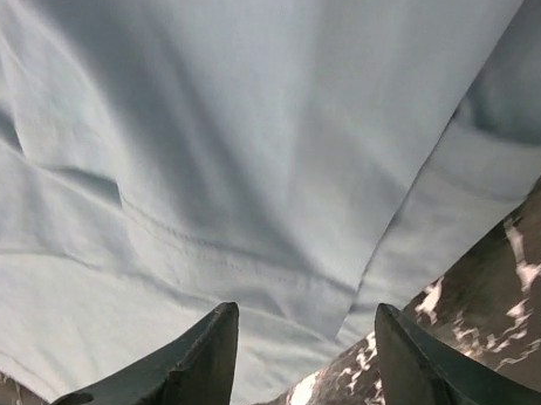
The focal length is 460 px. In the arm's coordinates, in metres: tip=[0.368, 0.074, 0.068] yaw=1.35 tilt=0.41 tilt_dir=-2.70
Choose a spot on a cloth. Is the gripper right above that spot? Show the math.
Cloth: pixel (166, 143)
Where the gripper would land: (341, 230)
Error right in the image ~ -0.071 m
Error up in the image ~ 0.036 m
Image right, in the arm's axes = (cos(yaw), sin(yaw)) = (cos(1.35), sin(1.35)) = (0.219, 0.976)
Image up, in the arm's axes = (-sin(yaw), cos(yaw)) = (-0.976, 0.219)
Move = error right * image right + error up * image up = -0.071 * (0.219, 0.976) + 0.036 * (-0.976, 0.219) = (-0.051, -0.061) m
New position = tip + move = (0.368, 0.074) + (-0.051, -0.061) = (0.317, 0.013) m
Distance to move = sqrt((-0.051)**2 + (-0.061)**2) = 0.080 m
Lined up (within 0.02 m)? 0.080 >= 0.02, so no
